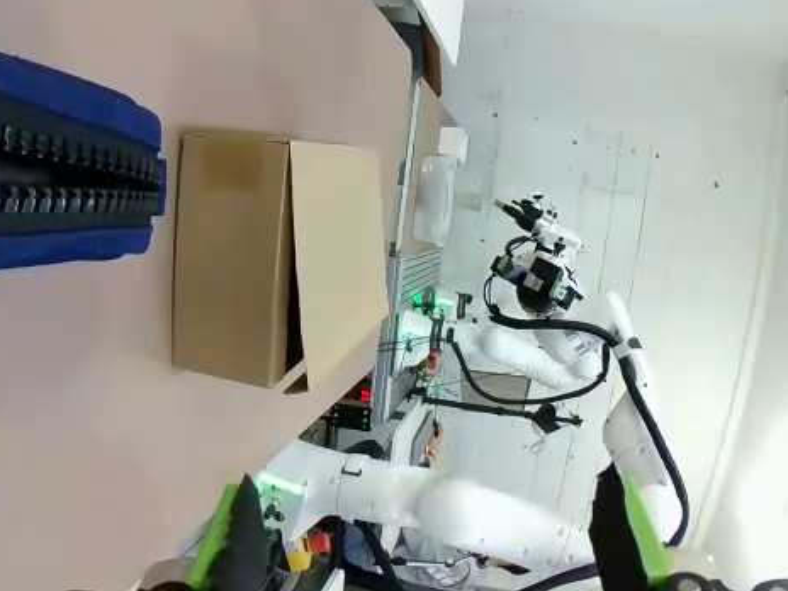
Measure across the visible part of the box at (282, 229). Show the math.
True size ≈ 18.2 cm
Edge pixels: (277, 384), (285, 138)
Apparent size = √((285 - 277)² + (384 - 138)²) = 246 px
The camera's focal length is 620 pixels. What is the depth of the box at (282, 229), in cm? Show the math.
Distance = focal length · true size / apparent size = 620 · 18.2 / 246 = 45.9 cm
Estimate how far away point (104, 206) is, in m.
0.21
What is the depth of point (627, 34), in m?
3.05
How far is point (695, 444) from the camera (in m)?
3.41
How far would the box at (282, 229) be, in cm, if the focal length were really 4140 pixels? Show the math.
Distance = focal length · true size / apparent size = 4140 · 18.2 / 246 = 306.3 cm
